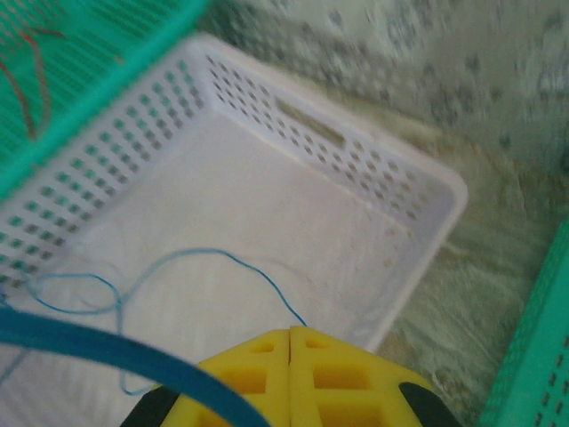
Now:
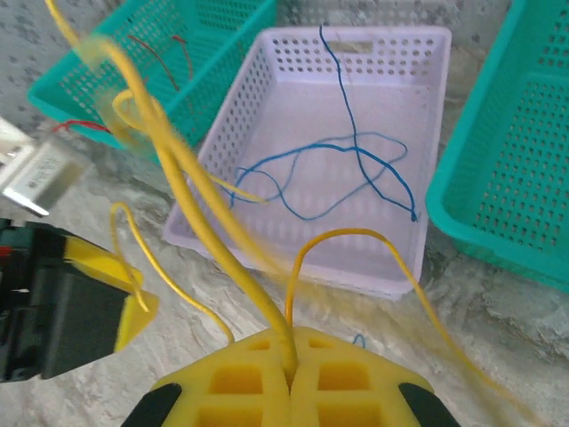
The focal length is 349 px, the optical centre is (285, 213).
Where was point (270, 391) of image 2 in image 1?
on the gripper
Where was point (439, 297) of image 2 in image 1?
out of view
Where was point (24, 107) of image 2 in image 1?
out of view
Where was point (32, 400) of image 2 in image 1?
out of view
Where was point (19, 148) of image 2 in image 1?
moved
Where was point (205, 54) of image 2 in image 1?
[89, 68]
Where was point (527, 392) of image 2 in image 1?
out of view
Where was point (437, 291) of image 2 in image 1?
out of view
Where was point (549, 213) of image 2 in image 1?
out of view
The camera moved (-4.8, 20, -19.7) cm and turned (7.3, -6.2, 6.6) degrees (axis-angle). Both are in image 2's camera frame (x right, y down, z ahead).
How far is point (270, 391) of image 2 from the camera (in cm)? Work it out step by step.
Same point in image 1: it moves with the camera, so can't triangulate
Depth by eye: about 6.1 cm
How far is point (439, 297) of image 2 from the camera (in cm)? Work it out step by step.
Same point in image 1: out of view, so can't triangulate
Depth by eye: about 35.0 cm
